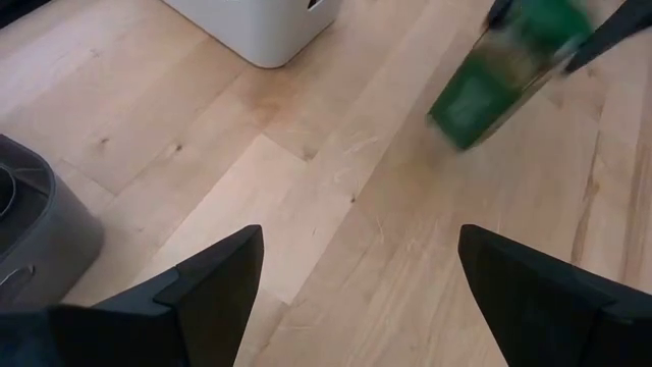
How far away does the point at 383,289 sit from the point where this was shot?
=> 239 millimeters.
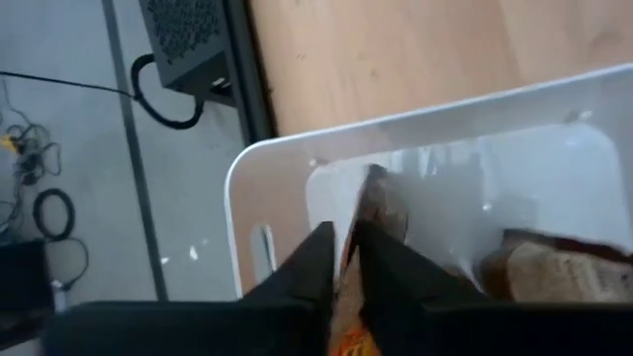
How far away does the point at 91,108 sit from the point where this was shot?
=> 1589 millimeters.
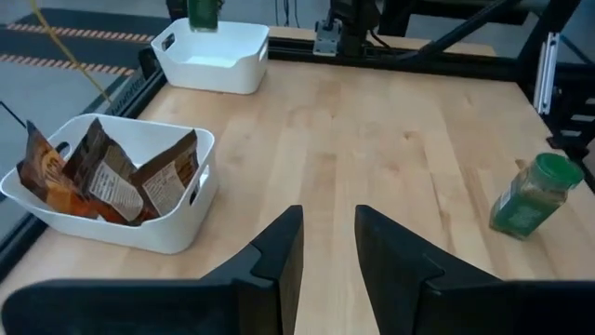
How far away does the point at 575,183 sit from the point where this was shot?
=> 303 millimeters.
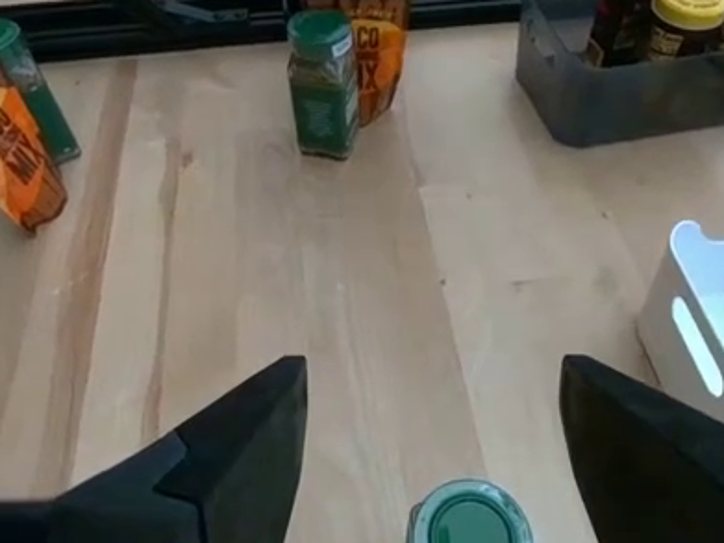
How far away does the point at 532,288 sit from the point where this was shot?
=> 410 millimeters.
